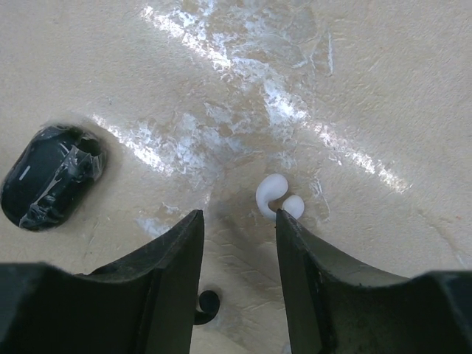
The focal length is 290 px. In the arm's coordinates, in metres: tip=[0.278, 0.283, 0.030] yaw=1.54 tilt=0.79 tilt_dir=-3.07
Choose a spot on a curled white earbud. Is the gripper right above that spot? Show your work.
Curled white earbud: at (273, 188)
Where the gripper would land: (242, 209)
Offset right in the image ~ 0.018 m
Offset up in the image ~ 0.014 m
Image right, in the arm's axes = (cos(yaw), sin(yaw)) = (cos(1.54), sin(1.54)) = (0.031, 1.000)
Image up, in the arm's axes = (-sin(yaw), cos(yaw)) = (-1.000, 0.031)
Move = offset right * image right + offset up * image up = 0.018 * (0.031, 1.000) + 0.014 * (-1.000, 0.031) = (-0.013, 0.018) m
New position = tip + move = (0.278, 0.283) + (-0.013, 0.018) = (0.265, 0.301) m
Distance to move = sqrt((-0.013)**2 + 0.018**2) = 0.022 m
Lined up (within 0.02 m)? 0.022 >= 0.02, so no
